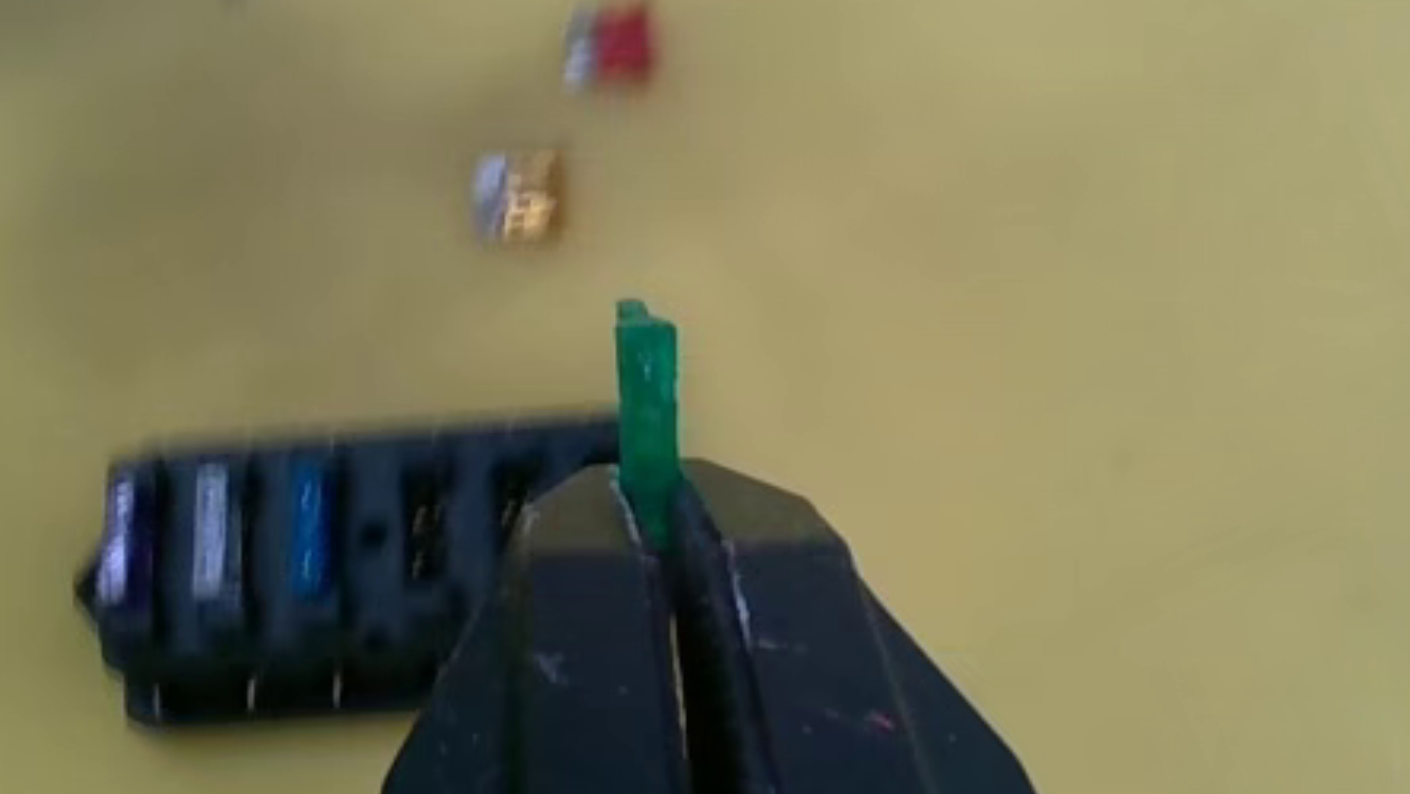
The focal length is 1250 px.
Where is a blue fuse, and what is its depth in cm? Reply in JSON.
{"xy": [312, 554], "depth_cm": 19.3}
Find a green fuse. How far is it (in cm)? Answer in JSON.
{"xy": [649, 443], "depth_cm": 9.2}
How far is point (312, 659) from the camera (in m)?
0.20
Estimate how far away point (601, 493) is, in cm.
8.7
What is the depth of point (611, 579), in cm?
7.3
